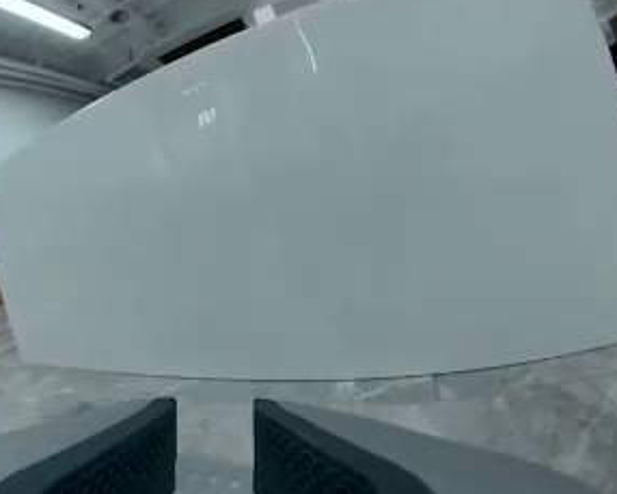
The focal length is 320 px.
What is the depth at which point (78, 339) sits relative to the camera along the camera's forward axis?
582 mm

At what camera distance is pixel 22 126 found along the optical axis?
2.72 m

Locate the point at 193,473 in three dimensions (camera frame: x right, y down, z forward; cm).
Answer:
(-11.5, 25.8, 31.2)

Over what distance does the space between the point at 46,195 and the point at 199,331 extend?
0.44 m

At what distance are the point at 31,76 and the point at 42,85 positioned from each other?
366 mm

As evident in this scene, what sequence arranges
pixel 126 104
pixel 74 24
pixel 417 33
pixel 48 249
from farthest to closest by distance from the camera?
pixel 74 24, pixel 48 249, pixel 126 104, pixel 417 33

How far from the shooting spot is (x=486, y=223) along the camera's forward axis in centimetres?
42.4

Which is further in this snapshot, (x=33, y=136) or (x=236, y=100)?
(x=33, y=136)

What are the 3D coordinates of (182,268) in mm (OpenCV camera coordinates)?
(-203, 37, 503)

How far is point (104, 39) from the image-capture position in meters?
3.01

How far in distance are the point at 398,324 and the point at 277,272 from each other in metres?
0.18

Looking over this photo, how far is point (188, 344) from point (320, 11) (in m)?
0.56

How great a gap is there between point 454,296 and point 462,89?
26.7 cm

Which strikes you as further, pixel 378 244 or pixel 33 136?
pixel 33 136

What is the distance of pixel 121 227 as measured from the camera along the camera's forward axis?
1.681 ft

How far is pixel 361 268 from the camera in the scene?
0.46 meters

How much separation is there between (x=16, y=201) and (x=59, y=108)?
13.519 ft

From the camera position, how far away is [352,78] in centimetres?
41.8

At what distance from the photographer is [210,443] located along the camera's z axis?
1.208 ft

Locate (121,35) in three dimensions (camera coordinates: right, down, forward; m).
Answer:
(-2.117, -2.607, 3.064)

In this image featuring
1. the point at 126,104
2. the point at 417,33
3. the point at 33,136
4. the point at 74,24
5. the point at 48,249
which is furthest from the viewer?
the point at 33,136

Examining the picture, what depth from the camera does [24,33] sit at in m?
2.23

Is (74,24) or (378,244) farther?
(74,24)
